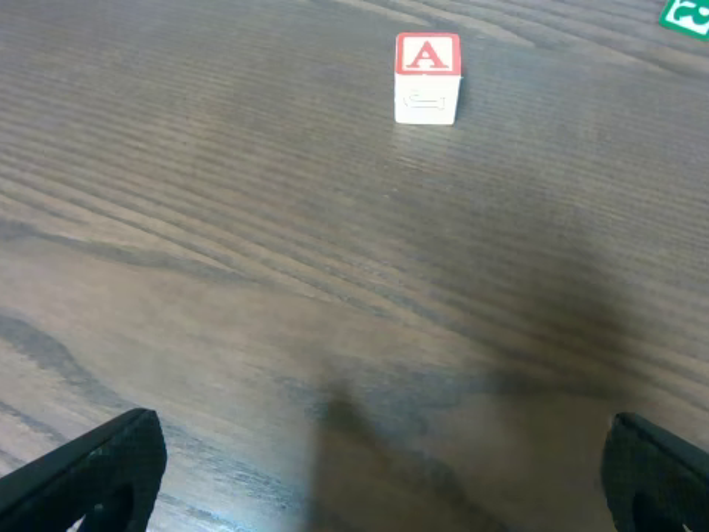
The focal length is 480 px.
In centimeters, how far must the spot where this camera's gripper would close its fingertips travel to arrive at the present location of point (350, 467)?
8.3

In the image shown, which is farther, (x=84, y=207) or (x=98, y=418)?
(x=84, y=207)

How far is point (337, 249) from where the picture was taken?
210 mm

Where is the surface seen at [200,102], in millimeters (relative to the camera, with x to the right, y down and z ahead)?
(-81, -86, 257)

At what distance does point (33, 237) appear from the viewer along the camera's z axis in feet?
0.734

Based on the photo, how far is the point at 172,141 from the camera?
0.805 ft

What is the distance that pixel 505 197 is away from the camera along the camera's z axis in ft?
0.711

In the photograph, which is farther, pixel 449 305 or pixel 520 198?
pixel 520 198

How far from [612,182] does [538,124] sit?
0.152 ft

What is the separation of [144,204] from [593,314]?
20.4 cm

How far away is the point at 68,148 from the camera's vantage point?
248 millimetres

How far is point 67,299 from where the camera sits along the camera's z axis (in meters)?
0.208

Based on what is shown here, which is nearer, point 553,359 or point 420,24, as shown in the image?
point 553,359

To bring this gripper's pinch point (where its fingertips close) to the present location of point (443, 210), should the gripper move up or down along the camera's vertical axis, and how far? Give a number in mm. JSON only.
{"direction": "up", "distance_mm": 59}

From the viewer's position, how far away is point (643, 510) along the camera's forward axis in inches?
3.13

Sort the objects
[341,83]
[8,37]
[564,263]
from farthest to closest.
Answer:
[8,37], [341,83], [564,263]

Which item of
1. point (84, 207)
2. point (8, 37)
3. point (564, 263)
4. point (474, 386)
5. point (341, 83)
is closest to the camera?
point (474, 386)

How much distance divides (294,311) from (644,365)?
0.455ft

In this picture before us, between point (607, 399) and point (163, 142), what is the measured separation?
232 mm

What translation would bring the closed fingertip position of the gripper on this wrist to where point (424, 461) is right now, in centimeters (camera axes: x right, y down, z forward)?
(2.1, 3.5, 7.3)

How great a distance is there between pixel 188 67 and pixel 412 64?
0.132m

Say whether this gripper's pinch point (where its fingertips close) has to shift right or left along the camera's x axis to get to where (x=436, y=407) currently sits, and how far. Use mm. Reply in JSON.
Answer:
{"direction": "right", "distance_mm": 27}

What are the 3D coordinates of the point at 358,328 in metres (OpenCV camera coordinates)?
(0.002, 0.025, 0.193)

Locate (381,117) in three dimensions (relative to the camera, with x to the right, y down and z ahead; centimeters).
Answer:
(1.4, -7.6, 24.4)

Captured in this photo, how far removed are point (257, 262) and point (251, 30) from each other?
15.6cm

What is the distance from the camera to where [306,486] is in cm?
16.8

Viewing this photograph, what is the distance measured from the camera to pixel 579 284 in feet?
0.638
